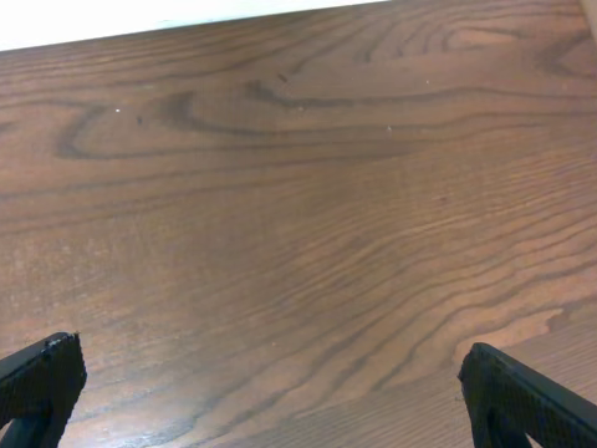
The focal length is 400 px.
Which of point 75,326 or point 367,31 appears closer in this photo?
point 75,326

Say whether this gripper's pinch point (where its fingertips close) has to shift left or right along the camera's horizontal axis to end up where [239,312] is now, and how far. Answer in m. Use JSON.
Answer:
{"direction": "left", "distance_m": 0.041}

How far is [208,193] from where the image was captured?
0.34m

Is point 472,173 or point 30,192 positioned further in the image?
point 472,173

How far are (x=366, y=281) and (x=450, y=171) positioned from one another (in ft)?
0.45

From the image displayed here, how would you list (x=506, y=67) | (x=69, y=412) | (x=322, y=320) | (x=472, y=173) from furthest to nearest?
(x=506, y=67) > (x=472, y=173) > (x=322, y=320) > (x=69, y=412)

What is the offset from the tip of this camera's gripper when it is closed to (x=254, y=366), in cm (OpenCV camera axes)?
(-2.9, 8.0, 22.8)

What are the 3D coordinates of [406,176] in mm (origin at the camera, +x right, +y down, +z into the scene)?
(99, -45, 383)

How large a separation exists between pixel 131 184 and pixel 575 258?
42.0 cm

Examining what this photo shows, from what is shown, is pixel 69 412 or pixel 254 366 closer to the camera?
pixel 69 412

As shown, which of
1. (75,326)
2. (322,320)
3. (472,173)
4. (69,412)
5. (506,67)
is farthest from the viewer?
(506,67)

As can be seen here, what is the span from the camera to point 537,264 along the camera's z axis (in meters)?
0.40

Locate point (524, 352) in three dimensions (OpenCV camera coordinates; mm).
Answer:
(203, 116, 379)

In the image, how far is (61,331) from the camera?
0.959 feet

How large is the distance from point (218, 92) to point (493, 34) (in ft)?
0.98

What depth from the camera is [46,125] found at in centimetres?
31.6

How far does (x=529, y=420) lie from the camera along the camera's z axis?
7.4 cm

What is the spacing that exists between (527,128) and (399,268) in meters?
0.20

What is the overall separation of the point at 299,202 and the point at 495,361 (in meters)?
0.28

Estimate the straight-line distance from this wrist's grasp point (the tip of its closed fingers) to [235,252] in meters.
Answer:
0.24

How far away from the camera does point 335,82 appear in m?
0.38

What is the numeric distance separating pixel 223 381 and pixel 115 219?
0.16 meters

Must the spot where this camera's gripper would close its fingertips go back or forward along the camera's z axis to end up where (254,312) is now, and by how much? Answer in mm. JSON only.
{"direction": "forward", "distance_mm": 235}

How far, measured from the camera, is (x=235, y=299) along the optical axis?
1.076ft

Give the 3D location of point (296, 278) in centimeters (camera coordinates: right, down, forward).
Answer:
(-0.2, 4.6, 34.3)

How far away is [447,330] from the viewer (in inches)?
14.39

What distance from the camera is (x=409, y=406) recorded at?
1.134 ft
